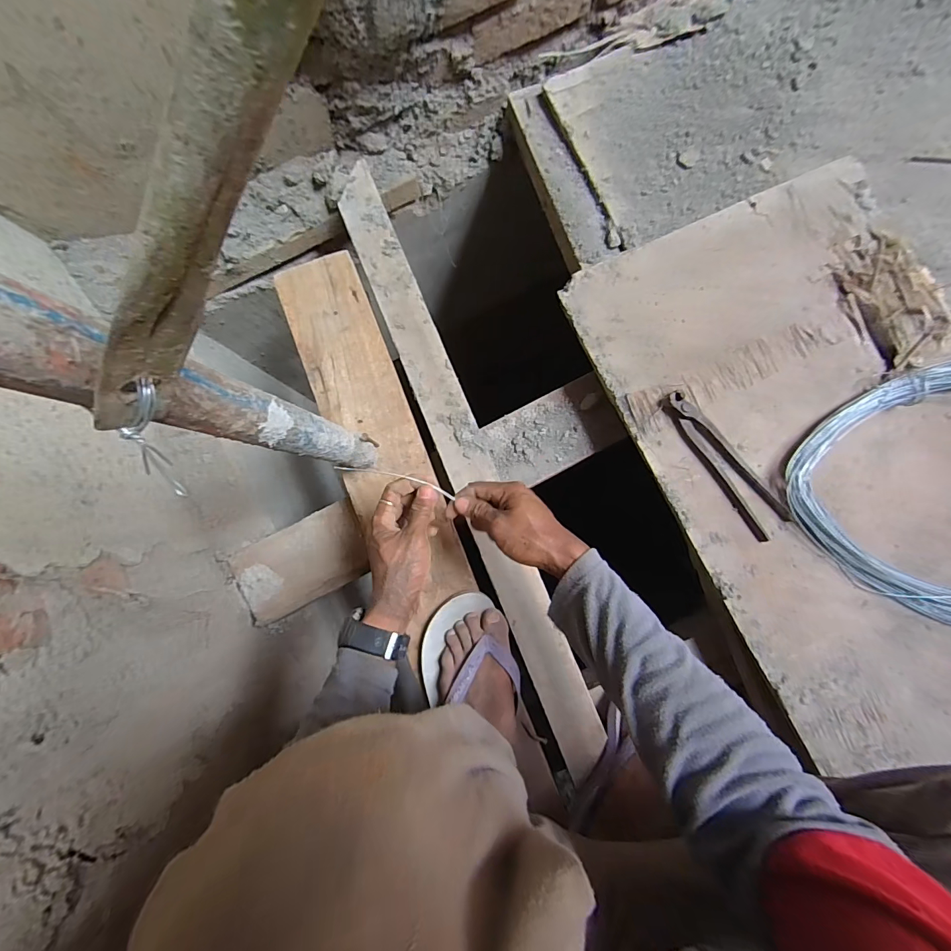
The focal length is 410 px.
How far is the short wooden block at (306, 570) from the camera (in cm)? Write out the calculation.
Opposite edges: (241, 593), (360, 532)
True size ≈ 19.3 cm
Size in the image = sqrt((360 - 241)^2 + (593 - 532)^2) = 134 px
Distance from the camera = focal length * true size / size in the image = 410 * 19.3 / 134 = 59.1 cm
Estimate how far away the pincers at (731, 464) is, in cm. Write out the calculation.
Opposite edges: (660, 402), (770, 537)
True size ≈ 22.1 cm
Size in the image = sqrt((770 - 660)^2 + (537 - 402)^2) = 174 px
Distance from the camera = focal length * true size / size in the image = 410 * 22.1 / 174 = 52.1 cm
